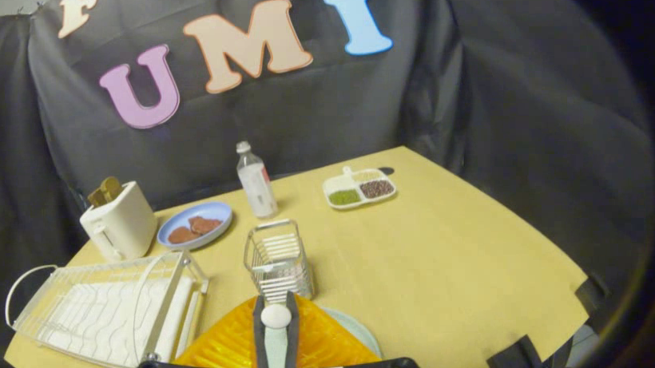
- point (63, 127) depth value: 619 millimetres
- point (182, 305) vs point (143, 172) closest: point (182, 305)
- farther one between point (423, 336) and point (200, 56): point (200, 56)
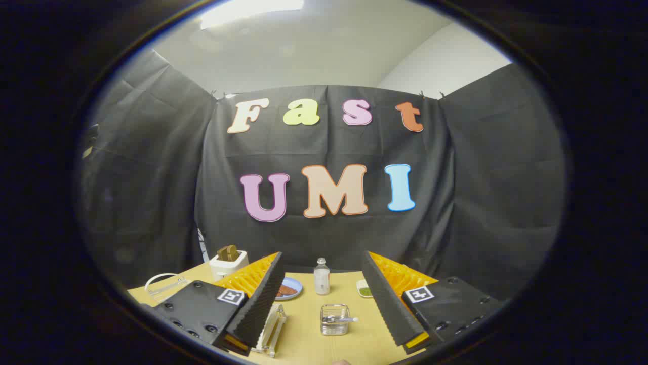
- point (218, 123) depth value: 980 millimetres
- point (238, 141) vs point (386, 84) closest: point (238, 141)
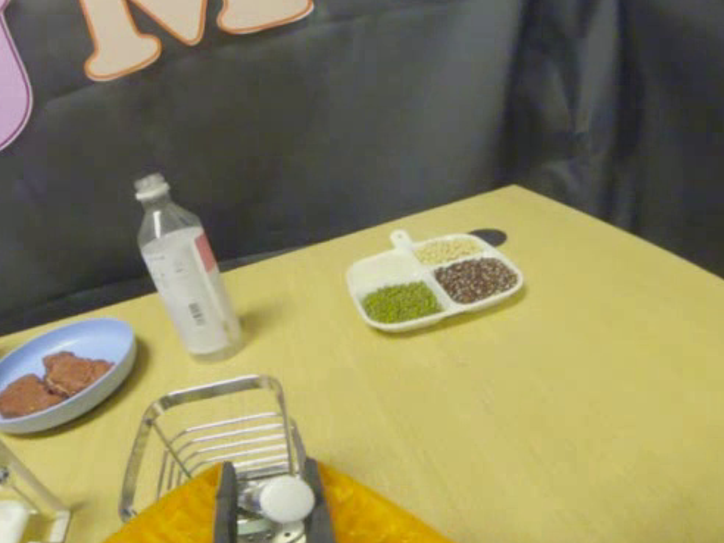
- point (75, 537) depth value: 239 millimetres
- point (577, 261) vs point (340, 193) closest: point (577, 261)
